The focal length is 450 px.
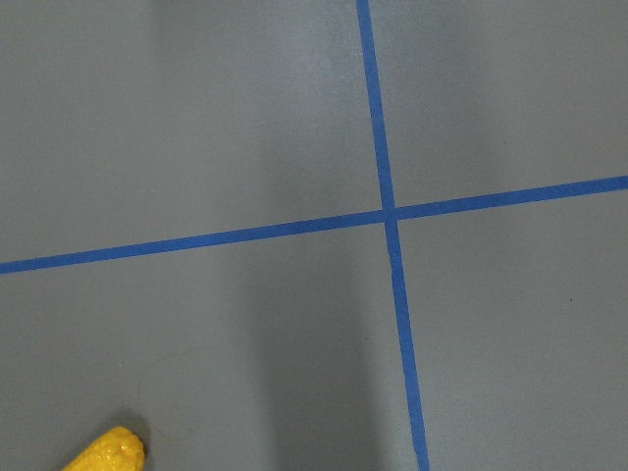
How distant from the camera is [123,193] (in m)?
0.401

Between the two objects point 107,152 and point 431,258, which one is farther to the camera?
point 107,152

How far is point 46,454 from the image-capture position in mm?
398

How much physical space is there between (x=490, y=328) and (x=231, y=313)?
20.5 centimetres

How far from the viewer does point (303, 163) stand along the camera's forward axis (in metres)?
0.374

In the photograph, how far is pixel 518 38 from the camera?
350 millimetres

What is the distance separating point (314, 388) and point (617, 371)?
22.2cm

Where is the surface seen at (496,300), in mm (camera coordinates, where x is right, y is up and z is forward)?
(137, -50, 342)

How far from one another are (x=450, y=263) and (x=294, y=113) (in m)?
0.176

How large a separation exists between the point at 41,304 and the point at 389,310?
30.9 centimetres

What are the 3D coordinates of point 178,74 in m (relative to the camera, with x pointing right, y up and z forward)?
(-0.120, 0.141, 0.399)

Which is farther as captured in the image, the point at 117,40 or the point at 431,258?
the point at 117,40

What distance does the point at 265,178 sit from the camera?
1.243 ft

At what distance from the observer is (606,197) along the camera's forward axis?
0.333 metres

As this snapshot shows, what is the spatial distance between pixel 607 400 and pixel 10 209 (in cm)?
52.3

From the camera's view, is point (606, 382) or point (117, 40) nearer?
point (606, 382)

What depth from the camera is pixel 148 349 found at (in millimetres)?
387

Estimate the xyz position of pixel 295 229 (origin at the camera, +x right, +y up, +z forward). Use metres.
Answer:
(-0.015, 0.004, 0.372)

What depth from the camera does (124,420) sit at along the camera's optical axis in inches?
15.23

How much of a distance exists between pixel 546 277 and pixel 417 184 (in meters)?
0.117

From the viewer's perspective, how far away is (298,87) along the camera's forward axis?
0.379 metres
